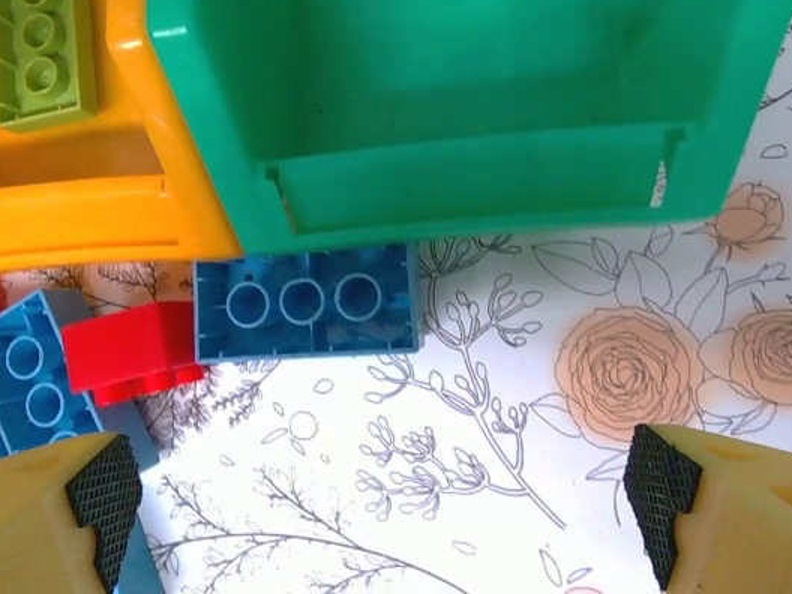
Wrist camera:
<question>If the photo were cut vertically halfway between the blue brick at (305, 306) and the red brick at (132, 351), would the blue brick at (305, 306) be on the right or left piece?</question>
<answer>right</answer>
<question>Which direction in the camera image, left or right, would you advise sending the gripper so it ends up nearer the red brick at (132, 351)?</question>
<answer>left</answer>
